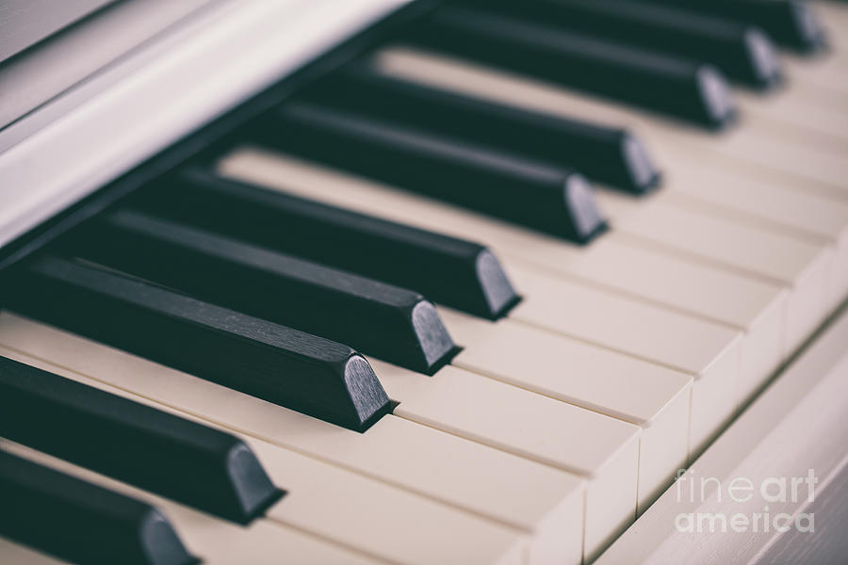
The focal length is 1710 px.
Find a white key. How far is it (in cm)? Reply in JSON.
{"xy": [559, 256], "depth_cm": 37.0}
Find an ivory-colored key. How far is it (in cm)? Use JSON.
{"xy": [530, 434], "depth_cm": 31.7}
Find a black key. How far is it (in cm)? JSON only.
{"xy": [274, 288], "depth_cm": 34.4}
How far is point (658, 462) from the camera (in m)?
0.33
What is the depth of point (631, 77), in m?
0.43
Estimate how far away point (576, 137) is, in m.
0.40
